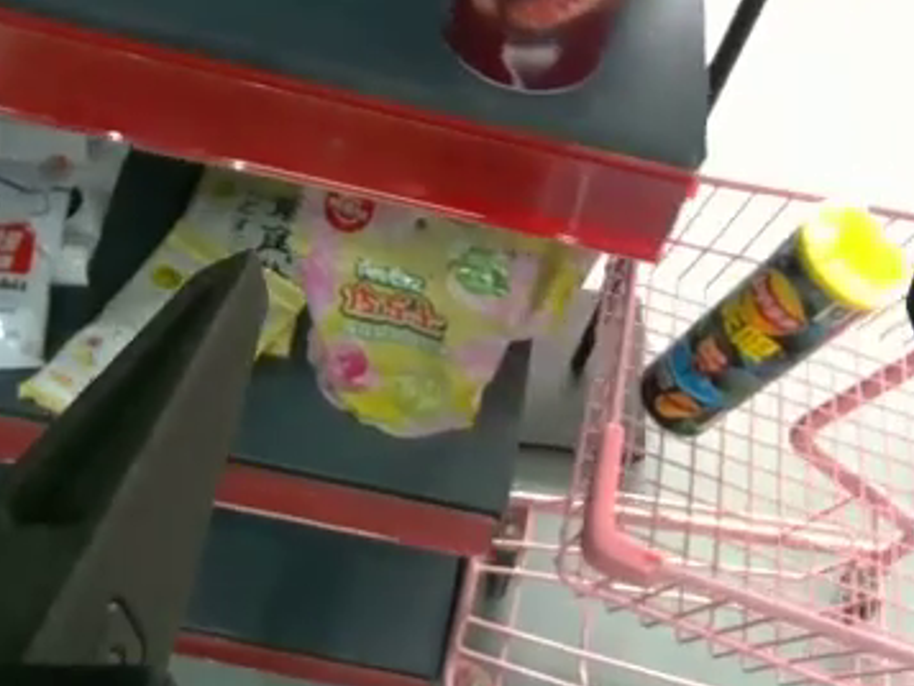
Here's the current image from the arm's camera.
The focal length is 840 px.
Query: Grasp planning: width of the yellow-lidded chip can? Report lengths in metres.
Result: Approximately 0.063 metres.
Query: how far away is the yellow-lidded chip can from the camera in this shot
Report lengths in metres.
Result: Approximately 0.512 metres.
